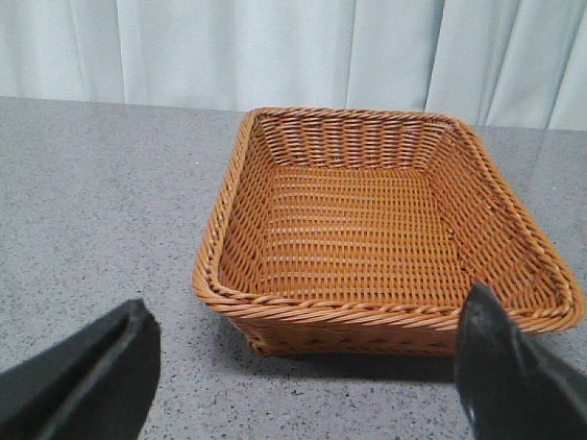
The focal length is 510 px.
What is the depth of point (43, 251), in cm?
43.0
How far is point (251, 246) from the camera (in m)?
0.411
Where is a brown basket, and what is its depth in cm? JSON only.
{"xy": [382, 313], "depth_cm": 29.0}
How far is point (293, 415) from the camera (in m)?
0.307
